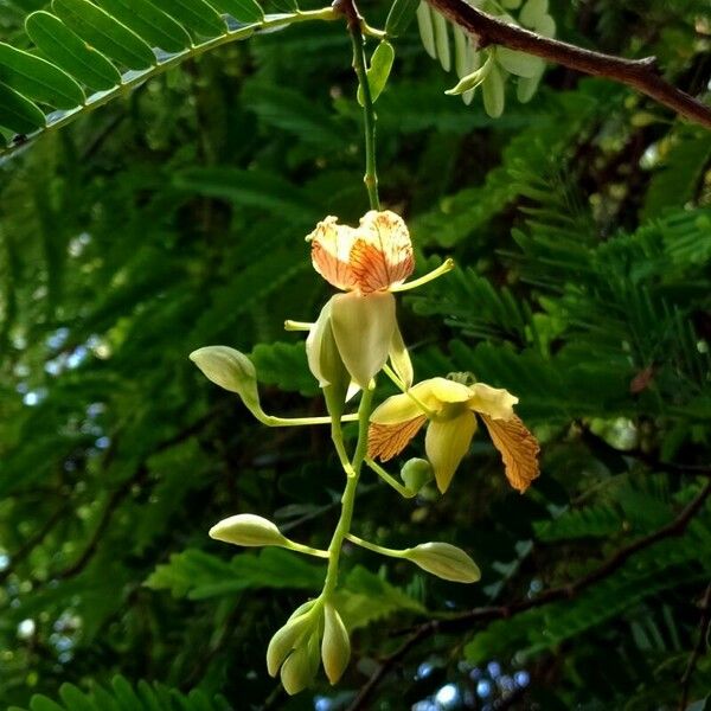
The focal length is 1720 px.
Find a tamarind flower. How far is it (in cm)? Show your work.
Pixel: (363, 293)
Edge pixels: (356, 383), (367, 212)
Size in pixels = √((367 − 356)² + (383 − 212)²) = 171 px
Actual size ≈ 2.4 cm
Depth = focal length × actual size ÷ size in pixels = 1720 × 2.4 ÷ 171 = 24.1 cm
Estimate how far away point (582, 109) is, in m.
0.453
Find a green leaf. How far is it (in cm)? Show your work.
Pixel: (235, 572)
Edge pixels: (147, 580), (322, 570)
Size in pixels = √((322 − 147)² + (580 − 570)²) = 175 px
Actual size ≈ 3.8 cm
Depth = focal length × actual size ÷ size in pixels = 1720 × 3.8 ÷ 175 = 37.3 cm
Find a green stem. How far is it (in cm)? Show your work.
Pixel: (347, 492)
Edge pixels: (326, 599), (369, 390)
Size in pixels = √((369 − 326)² + (599 − 390)²) = 213 px
Actual size ≈ 3.0 cm
Depth = focal length × actual size ÷ size in pixels = 1720 × 3.0 ÷ 213 = 24.2 cm
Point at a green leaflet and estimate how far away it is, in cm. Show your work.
Pixel: (71, 51)
Edge pixels: (27, 18), (115, 85)
Size in pixels = √((115 − 27)² + (85 − 18)²) = 111 px
Actual size ≈ 1.8 cm
Depth = focal length × actual size ÷ size in pixels = 1720 × 1.8 ÷ 111 = 27.9 cm
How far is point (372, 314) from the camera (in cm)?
24.4
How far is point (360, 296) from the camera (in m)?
0.246
